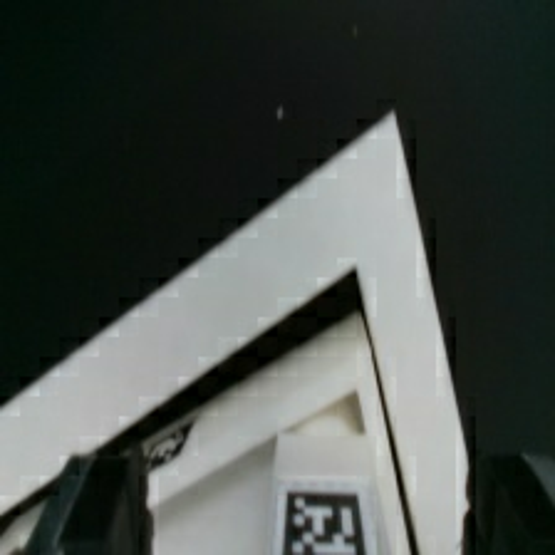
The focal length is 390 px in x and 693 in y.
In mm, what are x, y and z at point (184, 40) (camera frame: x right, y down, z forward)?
(-38, -51, 152)

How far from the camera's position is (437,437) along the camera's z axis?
5.00 inches

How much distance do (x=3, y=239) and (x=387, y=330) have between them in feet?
0.52

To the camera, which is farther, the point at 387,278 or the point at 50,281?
the point at 50,281

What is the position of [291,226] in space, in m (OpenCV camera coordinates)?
(0.003, -0.008, 0.127)

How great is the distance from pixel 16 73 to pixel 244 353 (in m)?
0.11

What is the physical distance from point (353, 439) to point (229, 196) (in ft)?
0.23

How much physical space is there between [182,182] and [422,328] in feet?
0.31

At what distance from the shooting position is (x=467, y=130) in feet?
0.48

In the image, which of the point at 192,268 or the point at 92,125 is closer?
the point at 192,268

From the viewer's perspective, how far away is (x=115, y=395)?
0.450 feet

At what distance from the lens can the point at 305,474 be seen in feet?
0.38

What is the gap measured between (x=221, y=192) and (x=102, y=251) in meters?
0.05

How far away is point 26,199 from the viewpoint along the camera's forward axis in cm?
16.3

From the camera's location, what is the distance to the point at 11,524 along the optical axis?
171 millimetres

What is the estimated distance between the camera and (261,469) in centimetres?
16.0

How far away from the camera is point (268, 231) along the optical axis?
0.13m

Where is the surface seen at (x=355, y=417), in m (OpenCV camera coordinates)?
(0.025, 0.027, 0.130)

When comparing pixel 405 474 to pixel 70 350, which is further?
pixel 70 350

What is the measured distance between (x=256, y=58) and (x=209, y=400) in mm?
79

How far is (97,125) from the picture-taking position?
158mm
